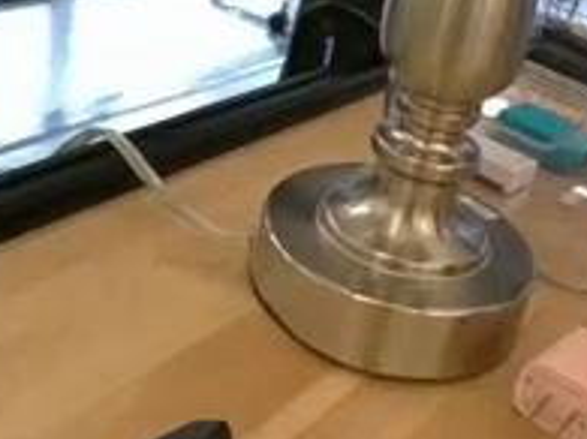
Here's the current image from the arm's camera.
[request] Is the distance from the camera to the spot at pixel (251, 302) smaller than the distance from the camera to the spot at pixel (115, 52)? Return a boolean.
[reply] true
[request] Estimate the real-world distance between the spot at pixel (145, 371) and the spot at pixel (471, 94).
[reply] around 16.5 centimeters
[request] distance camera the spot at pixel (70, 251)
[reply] around 44.2 centimeters
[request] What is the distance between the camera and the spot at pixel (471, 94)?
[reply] around 38.3 centimeters
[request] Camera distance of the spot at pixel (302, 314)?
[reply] around 40.7 centimeters
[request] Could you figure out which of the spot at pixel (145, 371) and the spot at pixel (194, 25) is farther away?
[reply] the spot at pixel (194, 25)
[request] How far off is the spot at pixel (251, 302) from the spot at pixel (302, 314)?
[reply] around 3.5 centimeters
